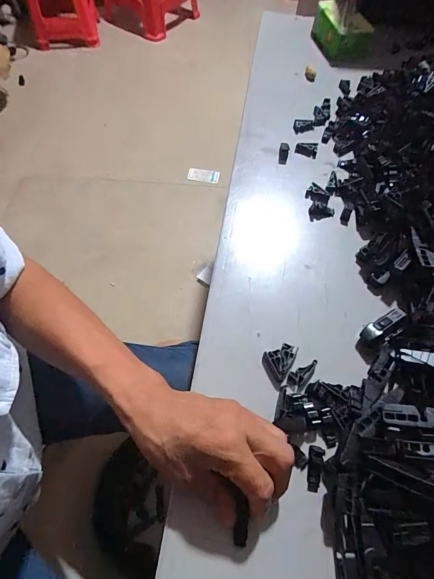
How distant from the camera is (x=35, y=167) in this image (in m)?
1.443

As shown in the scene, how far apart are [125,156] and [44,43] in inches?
27.52

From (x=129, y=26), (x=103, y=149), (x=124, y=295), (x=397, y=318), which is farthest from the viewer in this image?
(x=129, y=26)

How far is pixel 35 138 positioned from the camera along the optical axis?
145.3cm

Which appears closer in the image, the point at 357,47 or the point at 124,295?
the point at 357,47

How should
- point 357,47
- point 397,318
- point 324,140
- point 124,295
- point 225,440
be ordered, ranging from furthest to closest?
point 124,295, point 357,47, point 324,140, point 397,318, point 225,440

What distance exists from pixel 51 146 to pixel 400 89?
1.452 metres

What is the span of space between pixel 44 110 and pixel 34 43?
44.0cm

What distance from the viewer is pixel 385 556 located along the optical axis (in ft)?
0.751

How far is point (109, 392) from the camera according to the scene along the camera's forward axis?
26.6 cm

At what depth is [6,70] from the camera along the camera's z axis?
4.088 feet

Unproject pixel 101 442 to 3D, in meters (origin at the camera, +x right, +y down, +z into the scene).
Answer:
(-0.244, 0.321, 0.690)

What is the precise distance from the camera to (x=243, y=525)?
248mm

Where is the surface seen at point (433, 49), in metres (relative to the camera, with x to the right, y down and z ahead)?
(0.409, -0.453, 0.620)

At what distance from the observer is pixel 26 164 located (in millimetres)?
1436

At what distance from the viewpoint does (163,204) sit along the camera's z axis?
3.621 ft

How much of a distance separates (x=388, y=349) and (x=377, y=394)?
0.044 meters

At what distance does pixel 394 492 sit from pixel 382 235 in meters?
0.253

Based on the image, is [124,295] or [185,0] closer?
[124,295]

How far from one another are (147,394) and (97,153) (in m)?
1.522

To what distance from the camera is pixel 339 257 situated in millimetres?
377

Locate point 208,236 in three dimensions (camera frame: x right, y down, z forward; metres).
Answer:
(-0.026, -0.162, 1.006)

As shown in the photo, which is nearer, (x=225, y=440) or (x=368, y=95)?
(x=225, y=440)
